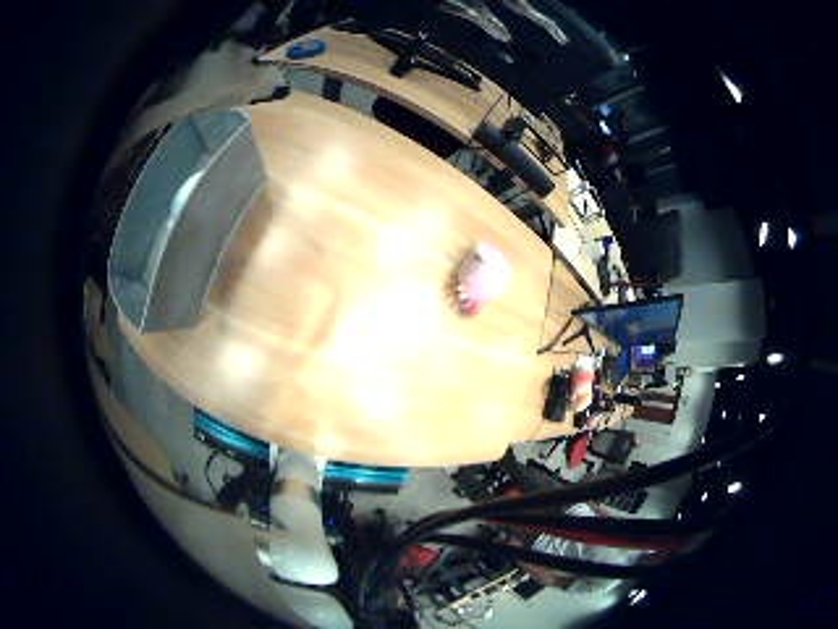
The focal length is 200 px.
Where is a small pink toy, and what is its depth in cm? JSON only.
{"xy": [485, 268], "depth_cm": 38.6}
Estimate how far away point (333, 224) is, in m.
0.337
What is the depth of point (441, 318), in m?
0.426
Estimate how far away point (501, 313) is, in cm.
51.0
